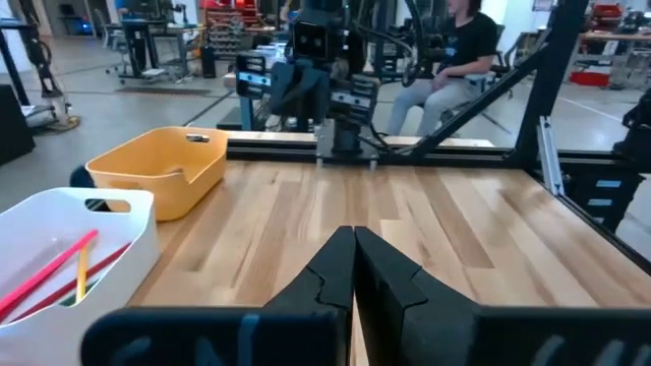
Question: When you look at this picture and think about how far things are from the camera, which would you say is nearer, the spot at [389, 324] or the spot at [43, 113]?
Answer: the spot at [389, 324]

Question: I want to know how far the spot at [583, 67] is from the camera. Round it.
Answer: about 175 inches

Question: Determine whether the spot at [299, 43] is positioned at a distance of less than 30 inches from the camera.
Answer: yes

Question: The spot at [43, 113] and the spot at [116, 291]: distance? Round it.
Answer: about 163 inches

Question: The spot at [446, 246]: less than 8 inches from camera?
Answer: no

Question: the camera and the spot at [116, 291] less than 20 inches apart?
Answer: yes

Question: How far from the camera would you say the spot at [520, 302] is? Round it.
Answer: about 14 inches

